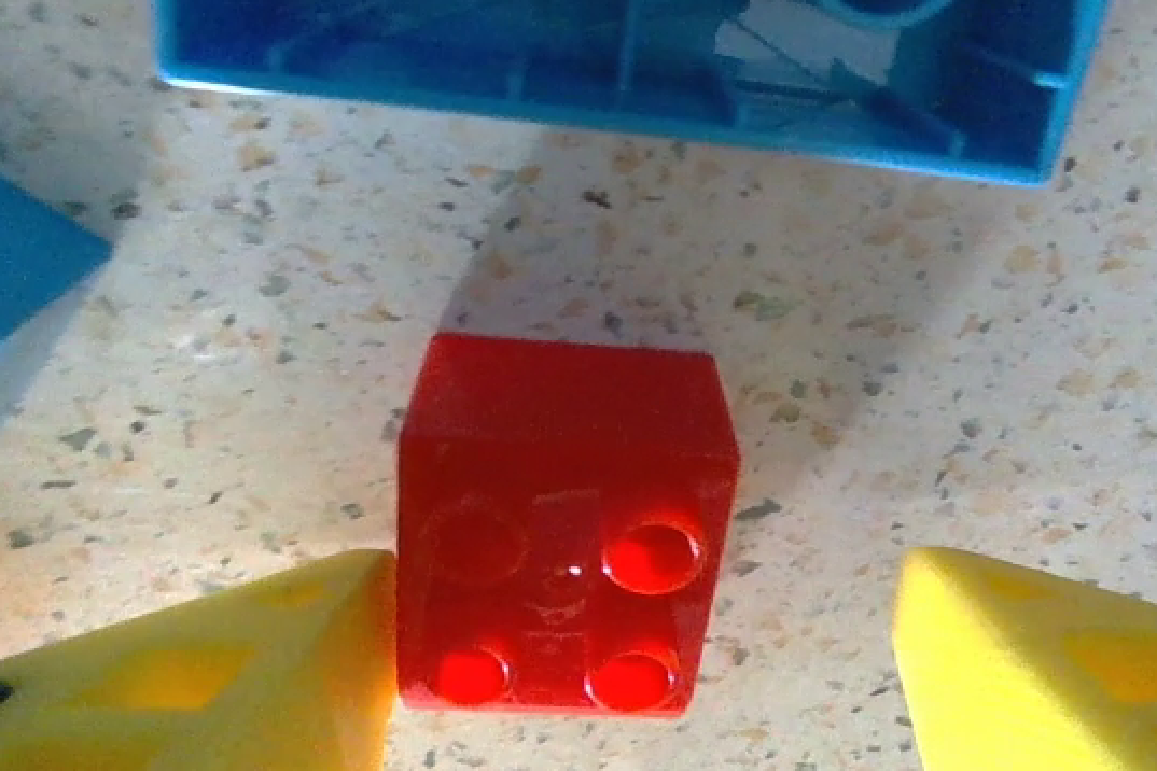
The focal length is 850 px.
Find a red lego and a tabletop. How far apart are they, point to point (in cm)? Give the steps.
Red lego: at (565, 522), depth ≈ 7.8 cm
Tabletop: at (1151, 403), depth ≈ 10.1 cm
Offset across the image ≈ 6.9 cm
Depth offset = 10.1 − 7.8 = 2.3 cm
Straight-line distance = √(offset across the image² + depth offset²) = √(6.9² + 2.3²) = 7.3 cm
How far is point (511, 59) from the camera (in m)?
0.075
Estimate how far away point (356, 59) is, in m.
0.064
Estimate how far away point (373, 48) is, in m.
0.070
